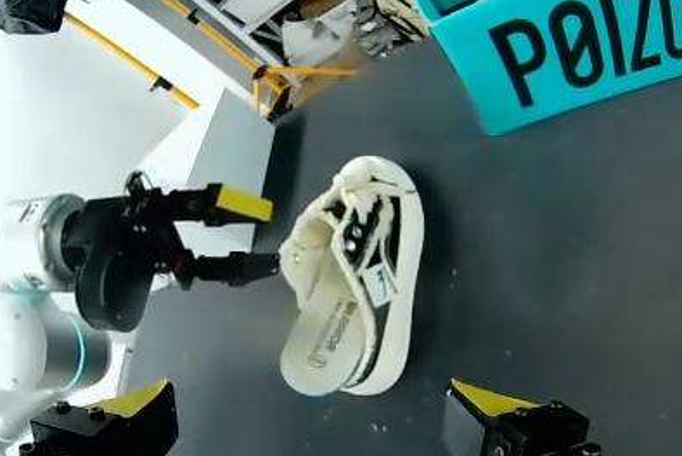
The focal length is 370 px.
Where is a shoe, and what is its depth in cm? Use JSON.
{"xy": [350, 257], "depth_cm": 30.6}
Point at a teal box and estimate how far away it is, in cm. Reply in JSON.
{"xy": [561, 32], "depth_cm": 22.1}
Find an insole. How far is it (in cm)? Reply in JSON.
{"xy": [322, 351], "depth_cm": 30.7}
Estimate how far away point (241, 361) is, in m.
0.48
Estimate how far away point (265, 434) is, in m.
0.39
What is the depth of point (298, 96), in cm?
229.4
